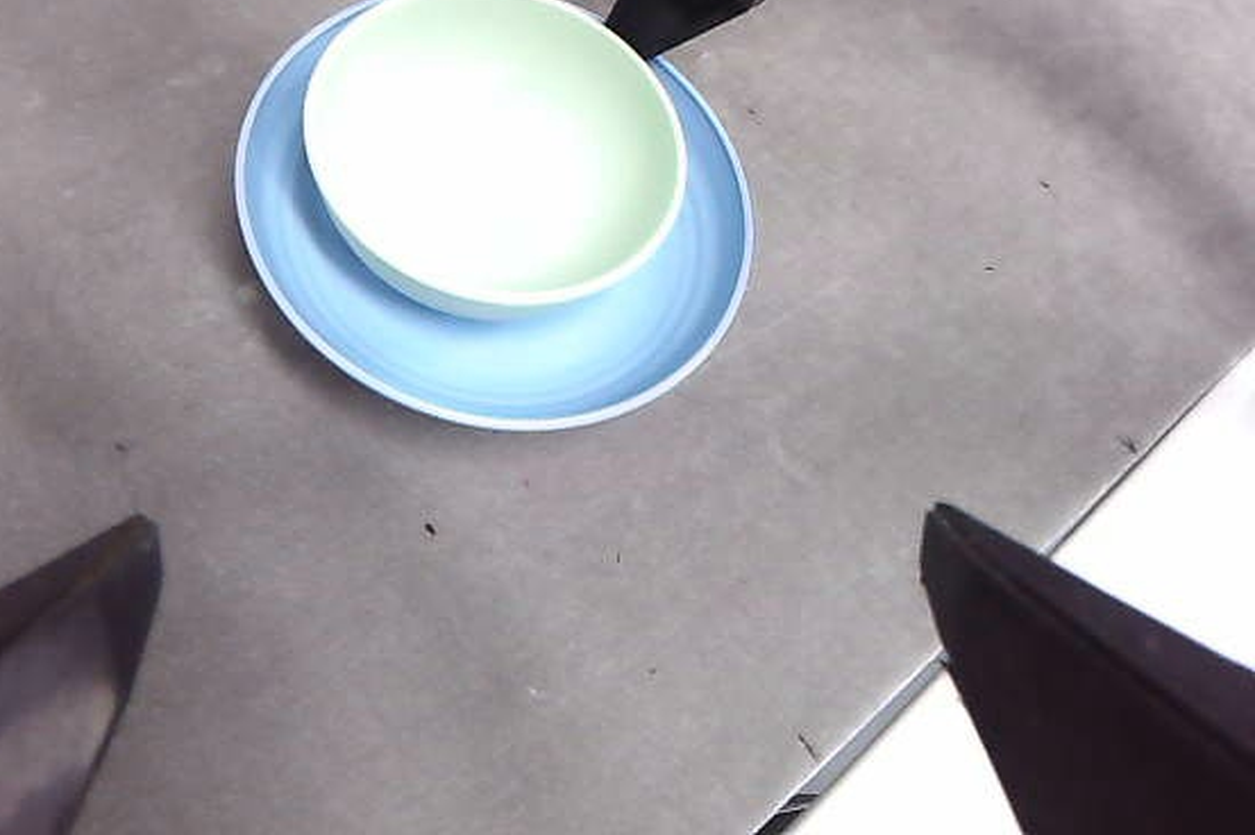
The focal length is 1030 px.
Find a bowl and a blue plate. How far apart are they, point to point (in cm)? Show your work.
Bowl: at (495, 144), depth ≈ 46.2 cm
Blue plate: at (591, 359), depth ≈ 43.2 cm
Difference in the image plane ≈ 10.4 cm
Depth difference = 46.2 − 43.2 = 3.0 cm
Distance = √(difference in the image plane² + depth difference²) = √(10.4² + 3.0²) = 10.8 cm
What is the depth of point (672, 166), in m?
0.431
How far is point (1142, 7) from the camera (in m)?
0.691
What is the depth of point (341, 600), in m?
0.378
